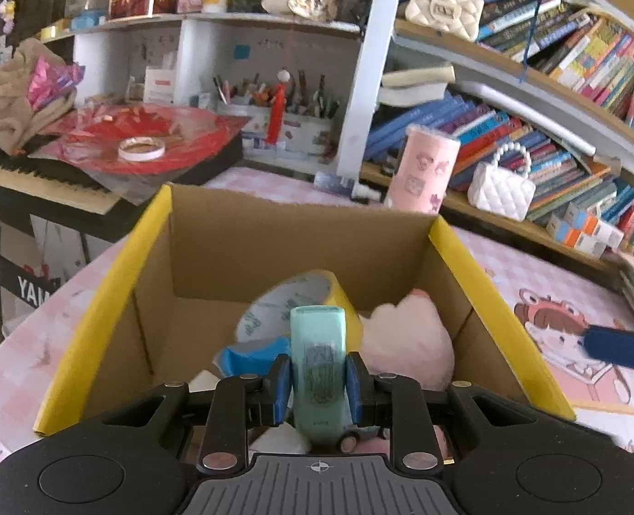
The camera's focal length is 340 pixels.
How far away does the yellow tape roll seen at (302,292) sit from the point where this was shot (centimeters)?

24.8 cm.

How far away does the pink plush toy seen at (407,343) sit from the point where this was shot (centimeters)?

22.6 cm.

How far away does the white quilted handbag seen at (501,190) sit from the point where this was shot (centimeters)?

56.2 cm.

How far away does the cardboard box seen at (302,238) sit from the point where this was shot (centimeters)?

29.0 cm.

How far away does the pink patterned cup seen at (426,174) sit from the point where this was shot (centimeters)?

46.2 cm.

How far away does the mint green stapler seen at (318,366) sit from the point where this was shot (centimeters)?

12.6 cm.

